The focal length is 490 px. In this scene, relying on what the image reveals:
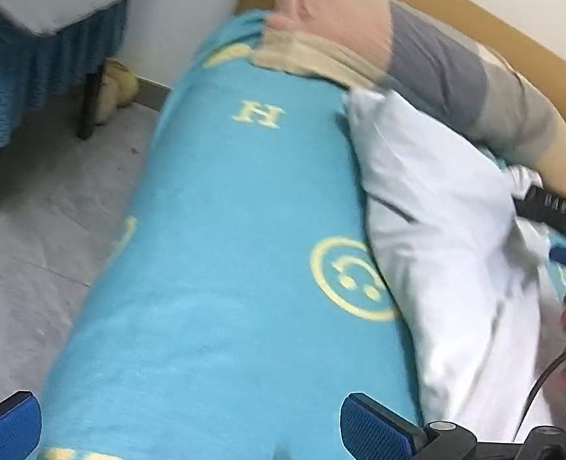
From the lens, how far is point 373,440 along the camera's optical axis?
0.12 metres

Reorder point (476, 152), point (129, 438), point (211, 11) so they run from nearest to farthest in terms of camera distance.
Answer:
point (129, 438), point (476, 152), point (211, 11)

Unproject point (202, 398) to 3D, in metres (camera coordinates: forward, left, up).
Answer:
(0.227, 0.038, -0.082)

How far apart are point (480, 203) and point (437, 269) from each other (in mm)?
90

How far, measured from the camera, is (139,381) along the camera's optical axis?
0.743 ft

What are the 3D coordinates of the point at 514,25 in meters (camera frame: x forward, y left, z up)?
(0.982, -0.560, 0.482)

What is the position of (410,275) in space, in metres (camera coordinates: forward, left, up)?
(0.317, -0.085, -0.028)

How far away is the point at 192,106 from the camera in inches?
19.14

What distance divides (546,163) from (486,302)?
1.584 ft

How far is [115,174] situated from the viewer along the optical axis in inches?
37.61

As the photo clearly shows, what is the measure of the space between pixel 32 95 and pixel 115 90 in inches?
15.95

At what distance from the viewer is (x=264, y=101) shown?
49.4cm

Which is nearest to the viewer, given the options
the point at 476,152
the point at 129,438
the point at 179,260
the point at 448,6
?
the point at 129,438

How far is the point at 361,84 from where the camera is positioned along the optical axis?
606 millimetres

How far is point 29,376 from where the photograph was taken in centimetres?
57.9

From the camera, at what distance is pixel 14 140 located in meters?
0.90

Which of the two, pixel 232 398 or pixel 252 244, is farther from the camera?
pixel 252 244

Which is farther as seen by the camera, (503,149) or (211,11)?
(211,11)

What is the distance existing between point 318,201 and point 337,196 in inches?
1.01

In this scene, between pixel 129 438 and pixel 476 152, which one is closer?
pixel 129 438

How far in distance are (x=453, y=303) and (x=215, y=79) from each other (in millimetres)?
370

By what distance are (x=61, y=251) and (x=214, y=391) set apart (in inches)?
24.66

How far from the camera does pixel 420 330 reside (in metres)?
0.29
